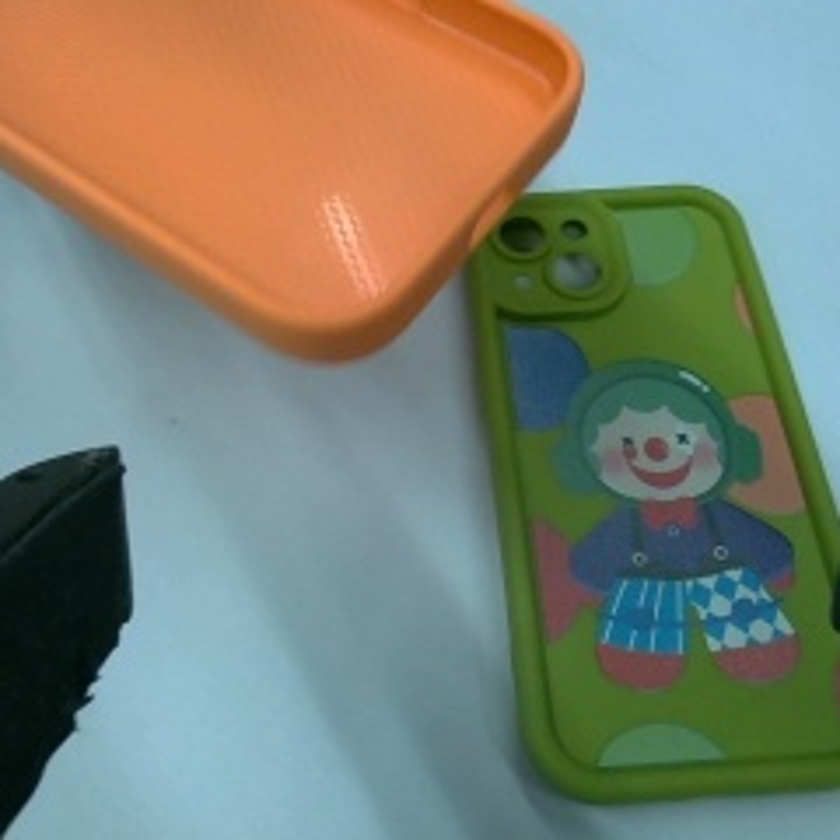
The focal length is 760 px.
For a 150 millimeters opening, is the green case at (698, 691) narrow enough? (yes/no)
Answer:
yes
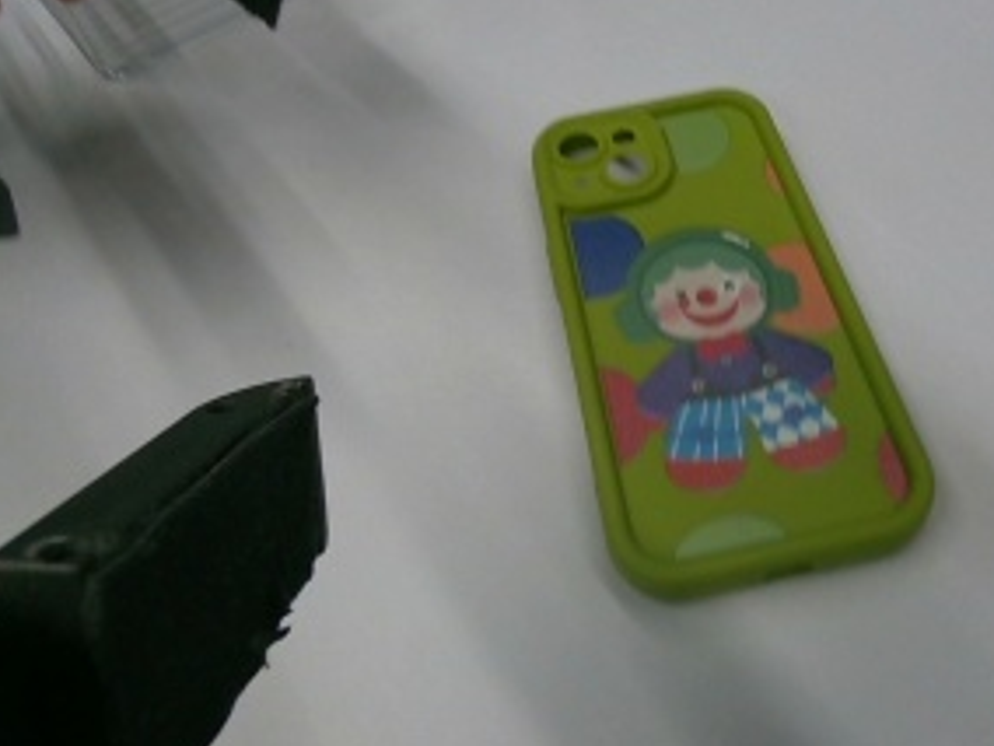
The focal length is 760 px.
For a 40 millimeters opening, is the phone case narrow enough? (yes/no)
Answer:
no
